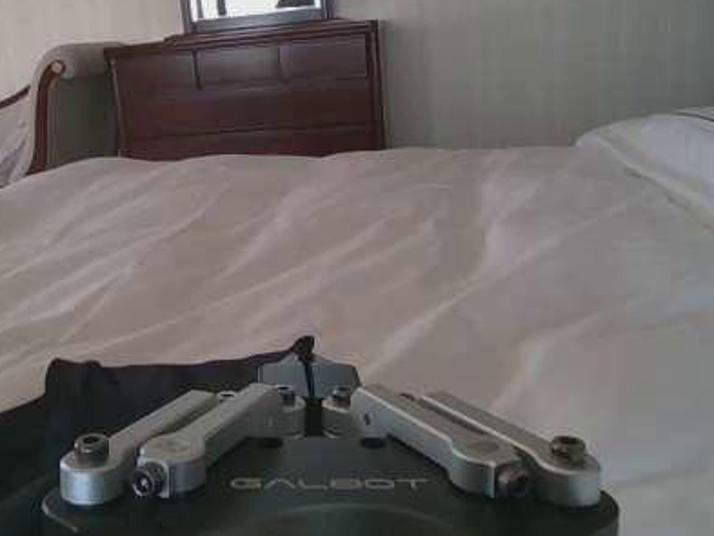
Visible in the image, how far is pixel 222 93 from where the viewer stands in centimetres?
289.5

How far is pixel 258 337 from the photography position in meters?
0.596

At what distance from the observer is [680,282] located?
647 mm

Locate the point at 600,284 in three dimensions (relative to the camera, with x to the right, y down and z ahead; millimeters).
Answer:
(206, 13, 641)

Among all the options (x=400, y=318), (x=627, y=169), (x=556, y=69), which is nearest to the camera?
(x=400, y=318)

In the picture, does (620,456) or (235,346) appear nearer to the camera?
(620,456)

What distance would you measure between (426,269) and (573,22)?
2801 millimetres

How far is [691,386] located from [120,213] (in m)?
0.781

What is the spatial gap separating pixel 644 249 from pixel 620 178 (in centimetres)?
34.3

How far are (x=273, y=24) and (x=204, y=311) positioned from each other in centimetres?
283.1

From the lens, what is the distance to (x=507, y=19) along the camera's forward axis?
3.175 metres

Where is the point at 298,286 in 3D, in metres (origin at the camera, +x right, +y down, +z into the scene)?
(-0.058, 0.018, 0.705)

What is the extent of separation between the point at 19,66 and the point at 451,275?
3430mm

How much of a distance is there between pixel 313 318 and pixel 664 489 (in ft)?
1.005

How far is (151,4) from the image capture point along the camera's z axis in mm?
3266

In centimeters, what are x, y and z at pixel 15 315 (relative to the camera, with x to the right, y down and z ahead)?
(-33.0, 4.7, 65.9)

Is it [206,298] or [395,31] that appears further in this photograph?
[395,31]

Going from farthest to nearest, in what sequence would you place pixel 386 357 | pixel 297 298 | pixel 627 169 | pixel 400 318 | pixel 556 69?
pixel 556 69 → pixel 627 169 → pixel 297 298 → pixel 400 318 → pixel 386 357

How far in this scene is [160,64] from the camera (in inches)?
113.45

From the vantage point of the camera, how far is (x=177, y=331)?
24.15 inches

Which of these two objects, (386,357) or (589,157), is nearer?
(386,357)

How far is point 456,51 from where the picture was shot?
3.239 m

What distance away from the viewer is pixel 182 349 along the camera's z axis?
581 millimetres
